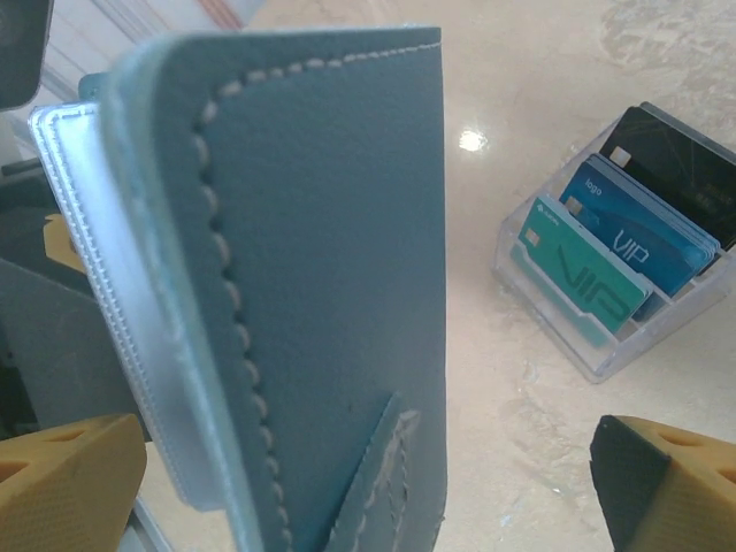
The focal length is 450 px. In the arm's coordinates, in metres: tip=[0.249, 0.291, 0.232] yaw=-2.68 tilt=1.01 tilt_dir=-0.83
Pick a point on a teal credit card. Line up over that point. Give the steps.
Teal credit card: at (602, 286)
Where the gripper would land: (512, 485)
Gap right in the picture ≈ 0.069 m
Gap up in the picture ≈ 0.100 m
Picture right, in the arm's axes = (cos(yaw), sin(yaw)) = (cos(-2.68), sin(-2.68)) = (-0.895, -0.445)
Picture up, in the arm's axes = (-sin(yaw), cos(yaw)) = (0.445, -0.895)
Move = gap right × picture right + gap up × picture up = 0.069 × (-0.895, -0.445) + 0.100 × (0.445, -0.895) = (-0.017, -0.120) m
New position = tip + move = (0.249, 0.291) + (-0.017, -0.120) = (0.232, 0.171) m
Distance to move = √((-0.017)² + (-0.120)²) = 0.121 m
Lined up before moving (within 0.02 m)? 0.121 ≥ 0.02, so no
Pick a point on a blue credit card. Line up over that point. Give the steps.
Blue credit card: at (650, 236)
Where the gripper would land: (512, 485)
Gap right in the picture ≈ 0.097 m
Gap up in the picture ≈ 0.118 m
Picture right, in the arm's axes = (cos(yaw), sin(yaw)) = (cos(-2.68), sin(-2.68)) = (-0.895, -0.445)
Picture up, in the arm's axes = (-sin(yaw), cos(yaw)) = (0.445, -0.895)
Move = gap right × picture right + gap up × picture up = 0.097 × (-0.895, -0.445) + 0.118 × (0.445, -0.895) = (-0.034, -0.149) m
New position = tip + move = (0.249, 0.291) + (-0.034, -0.149) = (0.215, 0.142) m
Distance to move = √((-0.034)² + (-0.149)²) = 0.153 m
Lined up before moving (within 0.02 m)? 0.153 ≥ 0.02, so no
